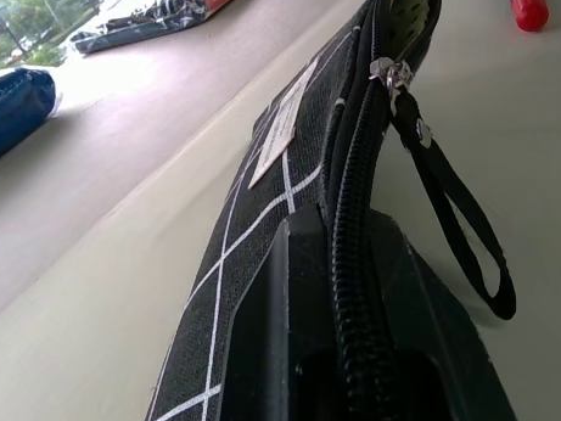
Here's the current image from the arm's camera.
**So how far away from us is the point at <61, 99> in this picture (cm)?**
about 43.9 cm

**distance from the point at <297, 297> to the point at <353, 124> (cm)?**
about 4.1 cm

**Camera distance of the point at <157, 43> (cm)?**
about 48.1 cm

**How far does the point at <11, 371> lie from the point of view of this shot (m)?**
about 0.182 m

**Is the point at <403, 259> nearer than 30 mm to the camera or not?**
no

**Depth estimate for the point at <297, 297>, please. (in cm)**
about 6.7 cm

